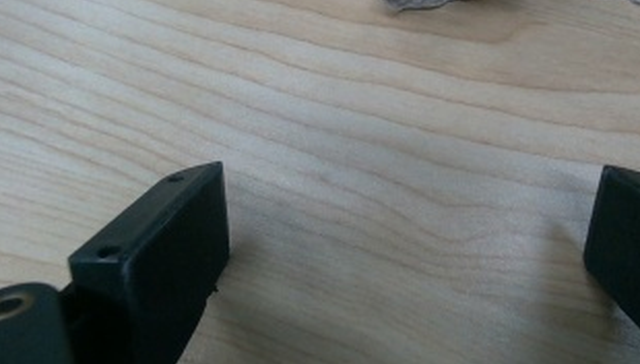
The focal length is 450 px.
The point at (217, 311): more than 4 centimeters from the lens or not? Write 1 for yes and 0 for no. 1
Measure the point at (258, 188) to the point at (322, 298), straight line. 3.1 centimeters
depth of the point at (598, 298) 9.1 centimeters
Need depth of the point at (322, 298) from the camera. 9.8 centimeters
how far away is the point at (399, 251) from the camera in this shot 10.0 centimeters
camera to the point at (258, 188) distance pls 11.1 centimeters
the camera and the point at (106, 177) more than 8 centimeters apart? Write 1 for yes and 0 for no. 1
